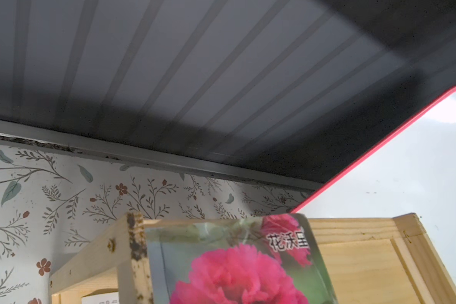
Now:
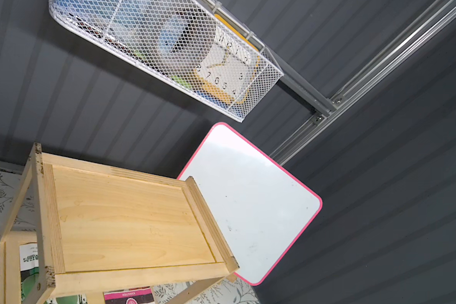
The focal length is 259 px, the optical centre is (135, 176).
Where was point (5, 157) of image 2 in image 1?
[58, 125]
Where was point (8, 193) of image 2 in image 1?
[63, 191]
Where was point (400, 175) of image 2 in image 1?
out of view
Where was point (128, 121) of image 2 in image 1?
[269, 70]
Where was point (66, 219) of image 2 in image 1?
out of view
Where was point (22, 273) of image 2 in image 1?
out of view
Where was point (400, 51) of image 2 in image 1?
out of view
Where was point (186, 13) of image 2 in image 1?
out of view
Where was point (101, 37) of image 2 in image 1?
out of view
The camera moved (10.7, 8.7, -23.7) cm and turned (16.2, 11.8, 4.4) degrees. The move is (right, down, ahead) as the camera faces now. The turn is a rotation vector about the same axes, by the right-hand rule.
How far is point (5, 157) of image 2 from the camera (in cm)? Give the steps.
In image 1: (58, 125)
Lens distortion: small
Corrected for the turn = (58, 125) rotated by (-16.2, -11.8, -4.4) degrees = (-5, 207)
Parallax in y = 207 - 157 = 50 px
Pixels from centre = 207 - 176 = 31 px
Depth = (focal length · move down - pixels from centre · move ahead) / parallax = (259 · 8.7 - 31 · (-23.7)) / 50 = (2253.3 - (-734.7)) / 50 = 2988 / 50 = 59.8 cm
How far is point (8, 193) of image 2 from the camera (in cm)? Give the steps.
In image 1: (63, 191)
Lens distortion: small
Corrected for the turn = (63, 191) rotated by (-16.2, -11.8, -4.4) degrees = (-2, 282)
Parallax in y = 282 - 193 = 89 px
Pixels from centre = 282 - 176 = 106 px
Depth = (focal length · move down - pixels from centre · move ahead) / parallax = (259 · 8.7 - 106 · (-23.7)) / 89 = (2253.3 - (-2512.2)) / 89 = 4765.5 / 89 = 53.5 cm
